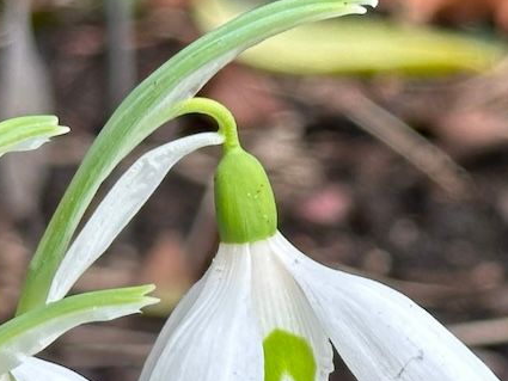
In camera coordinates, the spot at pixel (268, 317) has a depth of 20.2 centimeters.
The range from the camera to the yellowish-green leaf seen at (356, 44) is 49.6 centimeters.
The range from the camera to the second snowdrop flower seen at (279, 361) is 20.4 centimeters.
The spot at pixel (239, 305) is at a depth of 19.7 centimeters.
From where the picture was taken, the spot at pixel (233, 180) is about 19.9 centimeters away.
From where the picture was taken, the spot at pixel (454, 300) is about 43.7 centimeters away.
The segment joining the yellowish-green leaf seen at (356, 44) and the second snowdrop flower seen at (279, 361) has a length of 30.0 centimeters.
